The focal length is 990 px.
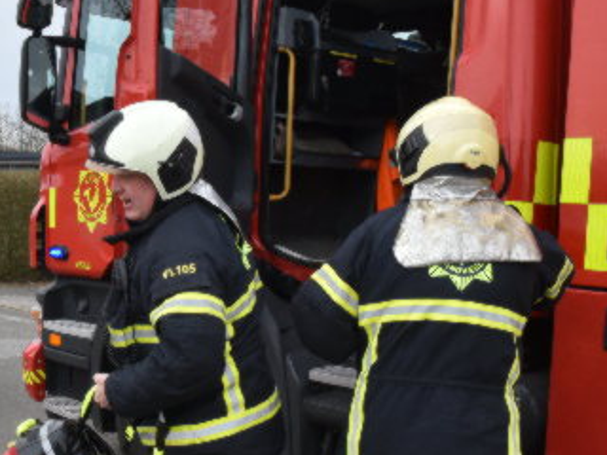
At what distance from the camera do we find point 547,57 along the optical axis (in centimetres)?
316

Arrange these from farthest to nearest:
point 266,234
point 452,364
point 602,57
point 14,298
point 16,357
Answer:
point 14,298 > point 16,357 > point 266,234 > point 602,57 > point 452,364

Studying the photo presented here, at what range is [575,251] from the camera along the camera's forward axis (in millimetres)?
2948

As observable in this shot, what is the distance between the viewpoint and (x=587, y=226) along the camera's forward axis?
2932 millimetres

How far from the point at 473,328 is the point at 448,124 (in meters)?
0.50

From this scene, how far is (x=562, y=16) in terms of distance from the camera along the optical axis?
3.22 metres

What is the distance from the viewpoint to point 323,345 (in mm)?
2553

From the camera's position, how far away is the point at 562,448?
2.98 m

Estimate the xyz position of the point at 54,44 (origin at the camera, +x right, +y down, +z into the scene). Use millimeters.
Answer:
(-1101, -807, 4358)

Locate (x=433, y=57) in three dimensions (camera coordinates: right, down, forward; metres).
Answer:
(0.64, -0.84, 5.12)

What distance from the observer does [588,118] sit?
2948 mm

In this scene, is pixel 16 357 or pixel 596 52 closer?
pixel 596 52

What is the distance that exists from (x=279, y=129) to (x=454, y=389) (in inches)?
88.4

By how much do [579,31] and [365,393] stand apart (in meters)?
1.28

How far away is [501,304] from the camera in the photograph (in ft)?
7.81

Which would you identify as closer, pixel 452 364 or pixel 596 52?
pixel 452 364

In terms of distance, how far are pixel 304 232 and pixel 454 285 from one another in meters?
2.33

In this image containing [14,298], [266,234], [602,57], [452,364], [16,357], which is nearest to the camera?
[452,364]

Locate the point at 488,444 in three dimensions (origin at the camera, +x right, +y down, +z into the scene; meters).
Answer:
(0.43, 0.51, 2.34)

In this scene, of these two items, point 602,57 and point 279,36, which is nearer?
point 602,57

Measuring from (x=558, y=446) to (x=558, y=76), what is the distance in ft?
3.69

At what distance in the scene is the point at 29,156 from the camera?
104ft

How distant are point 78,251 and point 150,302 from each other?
217 centimetres
